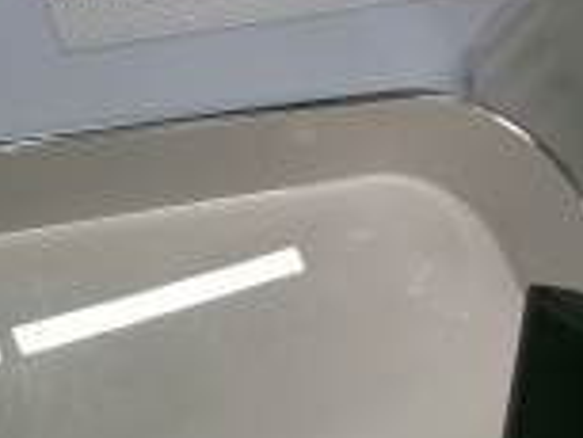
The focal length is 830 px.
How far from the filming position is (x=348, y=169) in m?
0.168

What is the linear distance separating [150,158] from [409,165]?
5.7 cm

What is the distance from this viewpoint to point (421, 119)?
164 millimetres

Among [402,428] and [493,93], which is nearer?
[402,428]

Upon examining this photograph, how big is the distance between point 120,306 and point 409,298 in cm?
5.8

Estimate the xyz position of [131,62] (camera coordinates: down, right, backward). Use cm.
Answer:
(-3.2, -3.3, -17.1)

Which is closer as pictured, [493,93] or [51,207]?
[51,207]

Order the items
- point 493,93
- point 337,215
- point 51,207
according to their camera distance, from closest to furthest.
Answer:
point 51,207, point 337,215, point 493,93

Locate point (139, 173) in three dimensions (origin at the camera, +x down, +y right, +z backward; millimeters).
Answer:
(-8, -27, -143)

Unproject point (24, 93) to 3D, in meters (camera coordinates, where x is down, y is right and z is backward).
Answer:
(-0.025, -0.052, -0.158)

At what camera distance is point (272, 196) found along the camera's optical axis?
0.539ft

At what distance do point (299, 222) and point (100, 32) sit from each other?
5.7cm

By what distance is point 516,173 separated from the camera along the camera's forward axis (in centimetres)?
17.0

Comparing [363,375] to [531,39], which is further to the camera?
[531,39]

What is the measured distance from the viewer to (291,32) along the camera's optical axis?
19.1 centimetres

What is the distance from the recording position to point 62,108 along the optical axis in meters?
0.160

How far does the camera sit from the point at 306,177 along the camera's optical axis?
165 millimetres

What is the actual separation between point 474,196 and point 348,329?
0.038 metres

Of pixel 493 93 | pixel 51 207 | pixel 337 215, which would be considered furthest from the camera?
pixel 493 93

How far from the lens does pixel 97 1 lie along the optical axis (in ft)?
0.570

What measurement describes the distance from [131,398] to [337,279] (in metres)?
0.048

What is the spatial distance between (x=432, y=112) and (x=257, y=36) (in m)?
0.046

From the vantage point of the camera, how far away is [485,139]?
168 mm
